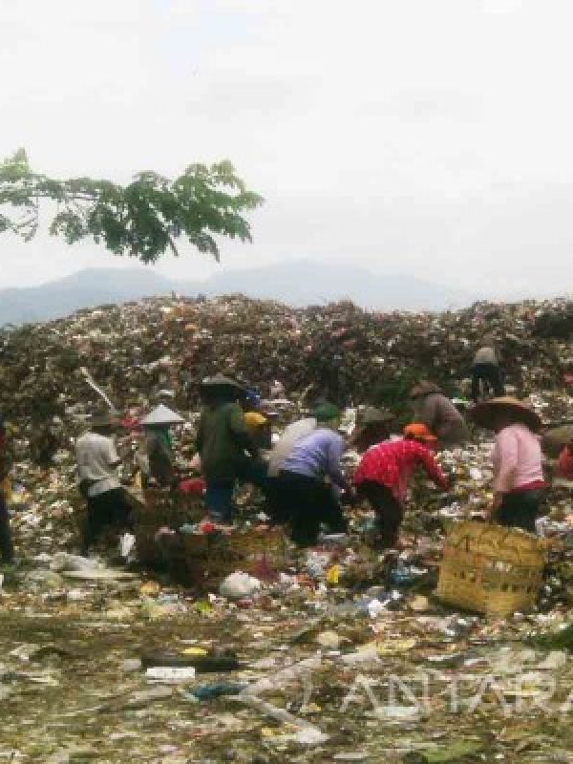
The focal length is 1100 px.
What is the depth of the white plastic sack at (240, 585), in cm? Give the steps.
Edge pixels: (219, 586), (262, 586)
Actual size ~ 30.8 cm
Size in pixels = 262 - 219 = 43 px
Depth = focal length * actual size / size in pixels = 1100 * 30.8 / 43 = 787.9 cm
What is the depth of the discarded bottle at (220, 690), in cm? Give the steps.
Edge pixels: (191, 694), (243, 685)
Actual size ~ 25.7 cm
Size in pixels = sqrt((243 - 191)**2 + (694 - 685)**2) = 53 px
Depth = focal length * actual size / size in pixels = 1100 * 25.7 / 53 = 533.4 cm
